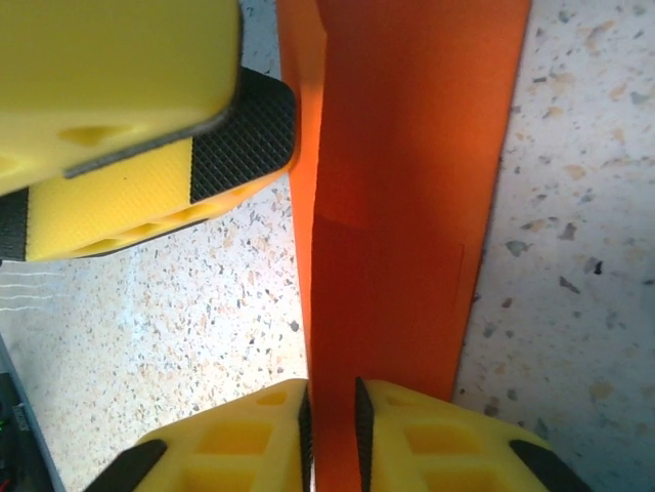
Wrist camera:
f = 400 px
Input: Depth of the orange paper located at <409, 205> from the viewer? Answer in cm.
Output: 8.7cm.
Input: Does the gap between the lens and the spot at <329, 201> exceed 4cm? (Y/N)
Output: Y.
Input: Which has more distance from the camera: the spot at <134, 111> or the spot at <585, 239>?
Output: The spot at <585, 239>.
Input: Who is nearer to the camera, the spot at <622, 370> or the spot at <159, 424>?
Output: The spot at <622, 370>.
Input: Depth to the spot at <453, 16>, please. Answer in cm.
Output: 8.2cm.
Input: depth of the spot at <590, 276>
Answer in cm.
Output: 7.4cm.
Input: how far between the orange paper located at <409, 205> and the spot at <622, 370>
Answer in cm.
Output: 4.9cm.
